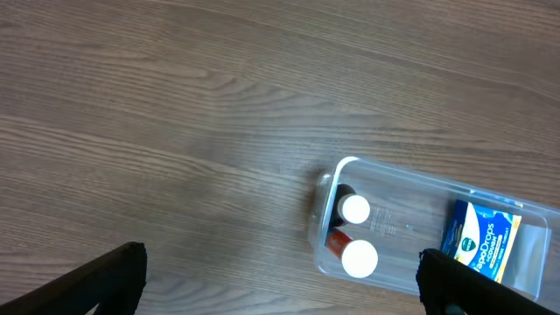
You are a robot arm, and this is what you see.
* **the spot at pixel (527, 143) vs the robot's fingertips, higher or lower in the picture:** higher
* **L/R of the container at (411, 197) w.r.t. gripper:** right
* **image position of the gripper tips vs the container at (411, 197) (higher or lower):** lower
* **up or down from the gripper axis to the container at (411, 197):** down
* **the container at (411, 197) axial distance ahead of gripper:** 0.284 metres
